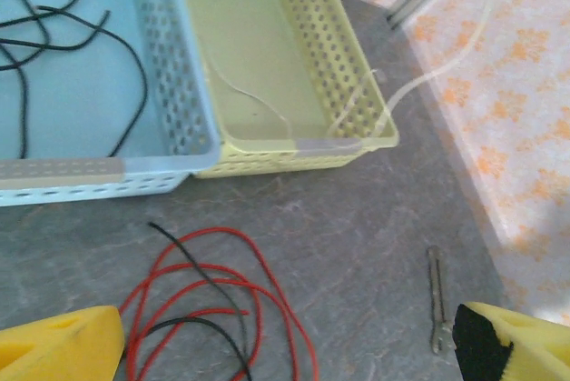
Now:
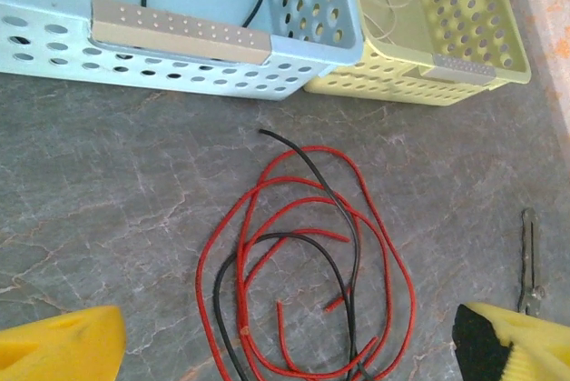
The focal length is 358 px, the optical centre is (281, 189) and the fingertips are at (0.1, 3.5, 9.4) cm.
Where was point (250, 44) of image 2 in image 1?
[101, 171]
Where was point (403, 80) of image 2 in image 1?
[282, 159]
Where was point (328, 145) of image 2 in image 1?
[222, 224]
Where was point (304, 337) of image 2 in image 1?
out of view
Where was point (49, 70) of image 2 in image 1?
out of view
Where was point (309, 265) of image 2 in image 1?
[209, 345]
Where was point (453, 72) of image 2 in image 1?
[318, 151]
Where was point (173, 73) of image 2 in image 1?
[48, 191]
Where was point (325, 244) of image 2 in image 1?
[223, 321]
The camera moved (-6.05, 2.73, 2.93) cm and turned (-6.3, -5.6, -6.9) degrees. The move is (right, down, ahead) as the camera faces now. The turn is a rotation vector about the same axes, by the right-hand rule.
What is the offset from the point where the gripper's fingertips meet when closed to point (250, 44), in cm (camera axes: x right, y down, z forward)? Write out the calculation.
In image 1: (101, 171)
Lens distortion: small
Corrected for the turn = (101, 171) rotated by (6.3, 5.6, 6.9) degrees = (146, 114)
Disparity in x = 146 - 250 = -104 px
Pixels from centre = 146 - 281 = -135 px
Depth = (focal length * move right - pixels from centre * move ahead) / disparity = (358 * (-6.05) - (-135) * 2.93) / (-104) = (-2165.9 - (-395.55)) / (-104) = -1770.35 / (-104) = 17.0 cm
Right of the camera = (x - centre x) * depth / focal length = (250 - 281) * 17.0 / 358 = -1.5 cm
Down from the camera = (y - centre y) * depth / focal length = (44 - 189) * 17.0 / 358 = -6.9 cm
Offset = (right, down, depth) - fingertips = (-1.5, -6.9, 17.0) - (0.1, 3.5, 9.4) = (-1.6, -10.4, 7.6) cm
Would closing now pinch that exact spot? no
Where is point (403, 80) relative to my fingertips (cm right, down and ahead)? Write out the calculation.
In image 1: (282, 159)
Lens distortion: small
Corrected for the turn = (282, 159) rotated by (6.3, 5.6, 6.9) degrees = (323, 121)
Disparity in x = 323 - 403 = -80 px
Pixels from centre = 323 - 281 = 42 px
Depth = (focal length * move right - pixels from centre * move ahead) / disparity = (358 * (-6.05) - 42 * 2.93) / (-80) = (-2165.9 - 123.06) / (-80) = -2288.96 / (-80) = 28.6 cm
Right of the camera = (x - centre x) * depth / focal length = (403 - 281) * 28.6 / 358 = 9.7 cm
Down from the camera = (y - centre y) * depth / focal length = (80 - 189) * 28.6 / 358 = -8.7 cm
Offset = (right, down, depth) - fingertips = (9.7, -8.7, 28.6) - (0.1, 3.5, 9.4) = (9.6, -12.2, 19.2) cm
Would closing now pinch that exact spot? no
